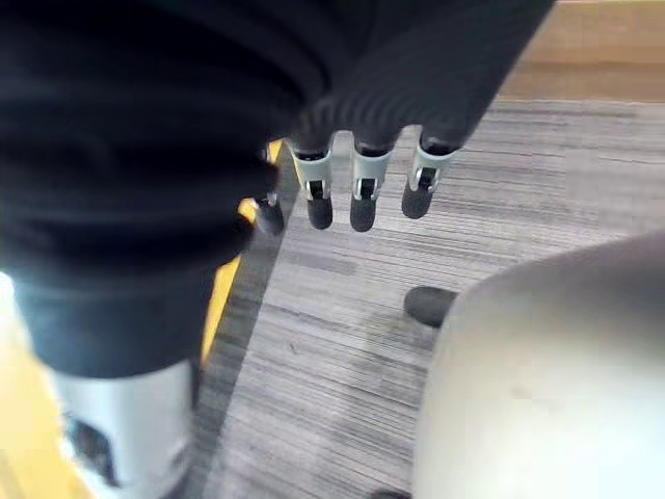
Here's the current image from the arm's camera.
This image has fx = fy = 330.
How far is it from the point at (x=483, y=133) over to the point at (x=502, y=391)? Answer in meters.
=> approximately 0.623 m
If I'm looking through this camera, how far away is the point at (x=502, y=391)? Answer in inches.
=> approximately 6.4 in
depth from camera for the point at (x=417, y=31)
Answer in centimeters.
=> approximately 6.7 cm
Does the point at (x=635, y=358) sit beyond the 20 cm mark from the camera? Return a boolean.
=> false
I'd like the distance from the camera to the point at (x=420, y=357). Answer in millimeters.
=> approximately 597 mm
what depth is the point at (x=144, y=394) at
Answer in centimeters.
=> approximately 8.4 cm
